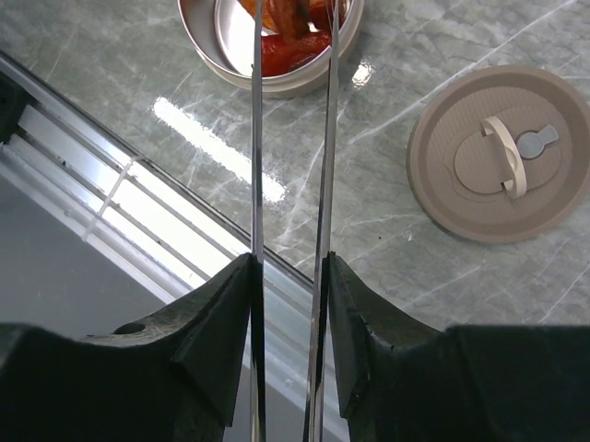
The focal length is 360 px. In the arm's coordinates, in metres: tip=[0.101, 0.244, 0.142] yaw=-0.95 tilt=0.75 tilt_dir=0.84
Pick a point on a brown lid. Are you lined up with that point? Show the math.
Brown lid: pixel (519, 192)
Going straight down, the gripper lands at: (331, 218)
Offset right in the image ~ 0.118 m
Offset up in the image ~ 0.024 m
Image right, in the arm's axes = (cos(yaw), sin(yaw)) = (cos(-0.95), sin(-0.95)) = (0.582, -0.813)
Image up, in the arm's axes = (-sin(yaw), cos(yaw)) = (0.813, 0.582)
Move = offset right * image right + offset up * image up = 0.118 * (0.582, -0.813) + 0.024 * (0.813, 0.582) = (0.088, -0.082) m
Target = tip + move = (0.101, 0.244) + (0.088, -0.082) = (0.189, 0.162) m
Length of the move = sqrt(0.088**2 + (-0.082)**2) = 0.120 m
Lined up (within 0.02 m)? 0.120 >= 0.02, so no
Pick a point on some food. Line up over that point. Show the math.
Food: pixel (293, 46)
Going straight down, the gripper lands at: (331, 218)
Offset right in the image ~ -0.022 m
Offset up in the image ~ 0.118 m
Image right, in the arm's axes = (cos(yaw), sin(yaw)) = (cos(-0.95), sin(-0.95)) = (0.582, -0.813)
Image up, in the arm's axes = (-sin(yaw), cos(yaw)) = (0.813, 0.582)
Move = offset right * image right + offset up * image up = -0.022 * (0.582, -0.813) + 0.118 * (0.813, 0.582) = (0.083, 0.087) m
Target = tip + move = (0.101, 0.244) + (0.083, 0.087) = (0.184, 0.331) m
Length of the move = sqrt(0.083**2 + 0.087**2) = 0.120 m
Already lined up (within 0.02 m)? 0.120 >= 0.02, so no
